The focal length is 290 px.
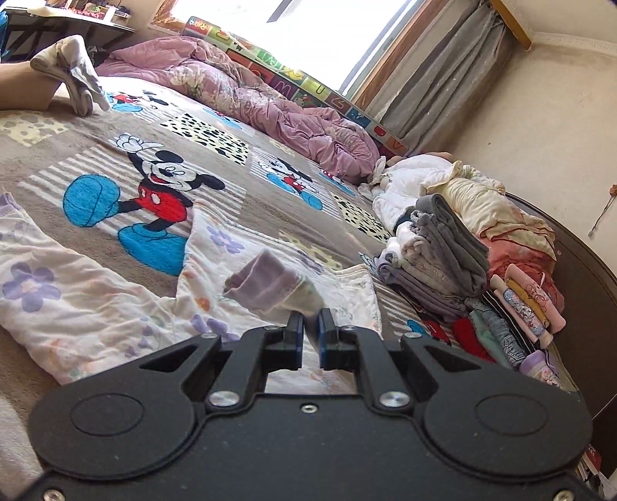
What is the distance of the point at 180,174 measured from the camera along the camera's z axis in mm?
476

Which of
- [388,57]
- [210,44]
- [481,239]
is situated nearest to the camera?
[481,239]

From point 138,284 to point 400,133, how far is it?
1.998 m

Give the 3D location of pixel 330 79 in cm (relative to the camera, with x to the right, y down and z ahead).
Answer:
(14.0, -115.1, 172.2)

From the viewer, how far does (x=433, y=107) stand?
1.734m

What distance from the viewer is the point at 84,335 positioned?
0.506 ft

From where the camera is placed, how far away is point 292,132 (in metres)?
1.446

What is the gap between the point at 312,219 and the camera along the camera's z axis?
2.312 ft

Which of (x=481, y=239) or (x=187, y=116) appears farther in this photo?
(x=187, y=116)

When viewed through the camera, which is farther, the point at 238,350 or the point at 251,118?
the point at 251,118

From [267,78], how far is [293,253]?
1538mm

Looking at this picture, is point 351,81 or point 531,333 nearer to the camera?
point 531,333

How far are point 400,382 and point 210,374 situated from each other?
0.056 m

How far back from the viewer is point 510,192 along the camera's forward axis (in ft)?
4.527

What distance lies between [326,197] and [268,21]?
1397 millimetres

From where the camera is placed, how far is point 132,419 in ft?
0.151

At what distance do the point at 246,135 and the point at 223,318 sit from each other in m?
0.967

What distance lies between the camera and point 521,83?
4.686 feet

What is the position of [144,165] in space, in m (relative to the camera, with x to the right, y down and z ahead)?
(-0.288, -0.144, 0.425)

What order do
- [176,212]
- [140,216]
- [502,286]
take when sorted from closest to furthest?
[140,216] → [176,212] → [502,286]

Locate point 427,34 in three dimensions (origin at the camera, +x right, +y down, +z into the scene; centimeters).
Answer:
(82.4, -150.1, 147.8)

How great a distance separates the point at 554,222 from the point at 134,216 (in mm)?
1611

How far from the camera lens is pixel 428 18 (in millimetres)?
1416
